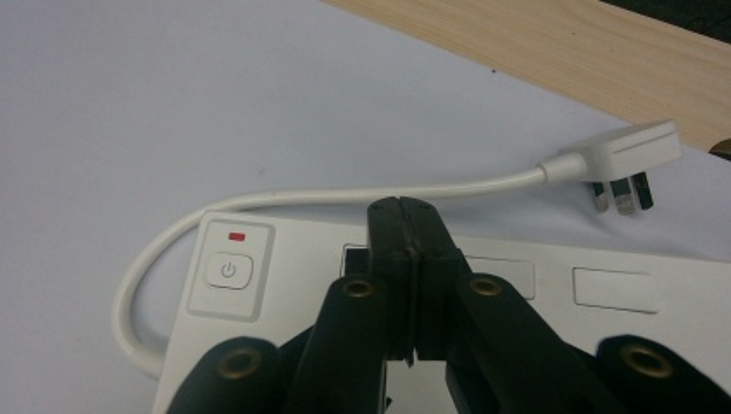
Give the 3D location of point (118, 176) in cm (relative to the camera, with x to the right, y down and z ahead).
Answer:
(-12.8, -1.5, 19.3)

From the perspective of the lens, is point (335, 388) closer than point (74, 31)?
Yes

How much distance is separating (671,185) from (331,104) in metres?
0.170

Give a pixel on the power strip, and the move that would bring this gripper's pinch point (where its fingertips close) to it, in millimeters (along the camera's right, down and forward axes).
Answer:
(604, 328), offset (77, 37, 21)

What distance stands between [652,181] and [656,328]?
7.7cm

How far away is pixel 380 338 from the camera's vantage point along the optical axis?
60mm

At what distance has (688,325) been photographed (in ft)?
0.435

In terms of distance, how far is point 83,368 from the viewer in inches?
6.39

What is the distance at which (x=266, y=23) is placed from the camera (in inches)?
8.73

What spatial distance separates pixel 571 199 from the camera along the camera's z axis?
0.579 ft

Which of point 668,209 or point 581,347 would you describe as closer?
point 581,347

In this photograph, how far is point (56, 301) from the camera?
0.173 m

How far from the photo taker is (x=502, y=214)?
176 millimetres

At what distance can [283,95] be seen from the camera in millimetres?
204

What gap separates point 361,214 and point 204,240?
0.230 ft

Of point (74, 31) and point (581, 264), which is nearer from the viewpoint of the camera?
point (581, 264)

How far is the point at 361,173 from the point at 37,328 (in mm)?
165

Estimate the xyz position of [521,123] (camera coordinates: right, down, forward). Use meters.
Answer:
(0.080, -0.042, 0.191)
